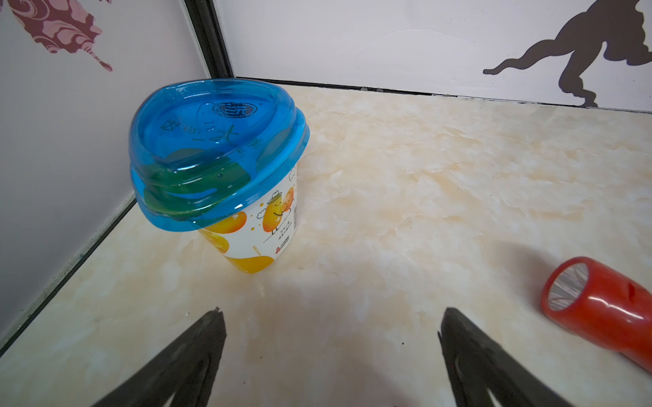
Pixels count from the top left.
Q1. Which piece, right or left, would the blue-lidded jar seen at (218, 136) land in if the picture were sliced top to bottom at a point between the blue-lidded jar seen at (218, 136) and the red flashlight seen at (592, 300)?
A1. Left.

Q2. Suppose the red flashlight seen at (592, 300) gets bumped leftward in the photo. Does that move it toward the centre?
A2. Yes.

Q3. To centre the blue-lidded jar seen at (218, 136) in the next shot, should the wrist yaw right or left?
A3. Left.

